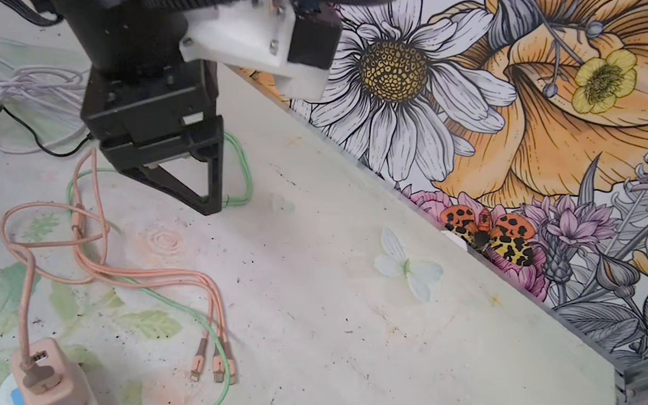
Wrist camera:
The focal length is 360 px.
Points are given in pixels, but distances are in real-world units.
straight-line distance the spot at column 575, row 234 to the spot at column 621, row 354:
215 millimetres
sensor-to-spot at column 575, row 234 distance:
526 millimetres
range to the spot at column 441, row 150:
577 millimetres
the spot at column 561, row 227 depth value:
532 millimetres
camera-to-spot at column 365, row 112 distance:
615 millimetres
